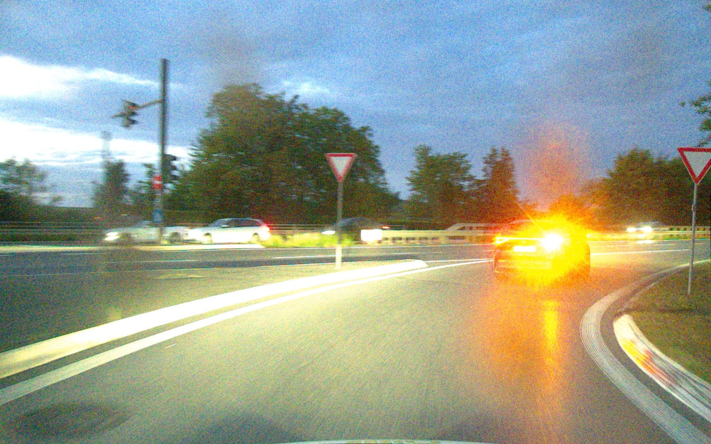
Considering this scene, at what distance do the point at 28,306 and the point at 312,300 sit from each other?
15.3ft

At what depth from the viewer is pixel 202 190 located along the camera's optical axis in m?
47.8

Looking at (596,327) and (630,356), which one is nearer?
(630,356)

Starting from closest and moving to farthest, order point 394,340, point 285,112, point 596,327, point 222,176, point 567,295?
point 394,340, point 596,327, point 567,295, point 222,176, point 285,112

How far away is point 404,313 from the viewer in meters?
10.1

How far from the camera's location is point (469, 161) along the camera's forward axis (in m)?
77.4

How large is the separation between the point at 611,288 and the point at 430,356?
9.57m

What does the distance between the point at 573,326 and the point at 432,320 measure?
219 centimetres

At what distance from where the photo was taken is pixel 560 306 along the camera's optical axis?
11432 mm

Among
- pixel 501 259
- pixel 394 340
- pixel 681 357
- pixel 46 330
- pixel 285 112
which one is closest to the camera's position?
pixel 681 357

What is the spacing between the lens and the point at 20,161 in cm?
4760

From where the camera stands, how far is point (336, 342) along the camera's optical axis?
7498 mm

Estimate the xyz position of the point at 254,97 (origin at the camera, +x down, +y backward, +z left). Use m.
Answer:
(-10.01, -51.92, 9.24)

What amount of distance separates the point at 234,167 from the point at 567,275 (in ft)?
132

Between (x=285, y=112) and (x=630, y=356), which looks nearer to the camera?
(x=630, y=356)

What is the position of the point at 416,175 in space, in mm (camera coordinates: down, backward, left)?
(-5247, -77270, -7083)

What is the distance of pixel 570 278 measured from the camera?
49.0ft

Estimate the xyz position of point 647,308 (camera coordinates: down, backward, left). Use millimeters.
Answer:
(1546, -10712, -5134)

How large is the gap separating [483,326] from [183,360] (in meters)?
4.68

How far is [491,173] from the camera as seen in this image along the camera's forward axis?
7595cm

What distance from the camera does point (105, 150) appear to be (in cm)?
1266

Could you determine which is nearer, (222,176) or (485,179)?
(222,176)

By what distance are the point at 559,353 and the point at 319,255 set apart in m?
16.5
